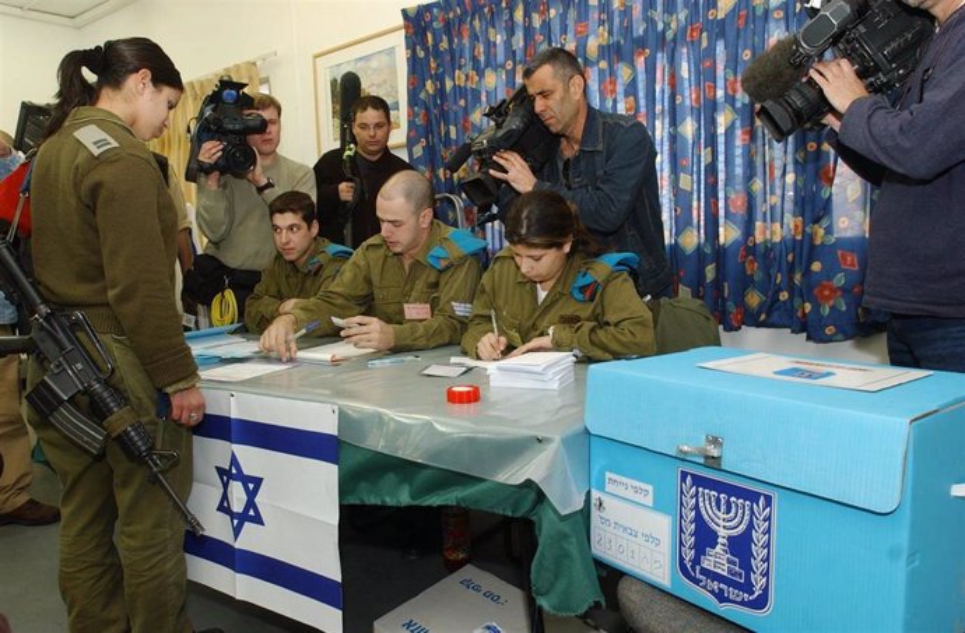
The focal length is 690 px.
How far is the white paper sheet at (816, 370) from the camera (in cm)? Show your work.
Edge pixels: (704, 362), (907, 383)
True size ~ 28.2 cm
Apparent size = sqrt((907 - 704)**2 + (383 - 362)**2) = 204 px
Depth = focal length * true size / apparent size = 690 * 28.2 / 204 = 95.4 cm
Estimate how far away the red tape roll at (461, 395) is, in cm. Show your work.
Edge pixels: (446, 395), (480, 395)
True size ~ 6.3 cm
Apparent size = 480 - 446 = 34 px
Depth = focal length * true size / apparent size = 690 * 6.3 / 34 = 127.9 cm
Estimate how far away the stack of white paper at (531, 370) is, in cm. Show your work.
Edge pixels: (487, 370), (573, 370)
True size ~ 17.0 cm
Apparent size = 573 - 487 = 86 px
Depth = focal length * true size / apparent size = 690 * 17.0 / 86 = 136.4 cm
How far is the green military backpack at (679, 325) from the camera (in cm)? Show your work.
Edge pixels: (654, 332), (717, 323)
True size ~ 16.9 cm
Apparent size = sqrt((717 - 654)**2 + (332 - 323)**2) = 64 px
Depth = focal length * true size / apparent size = 690 * 16.9 / 64 = 182.2 cm
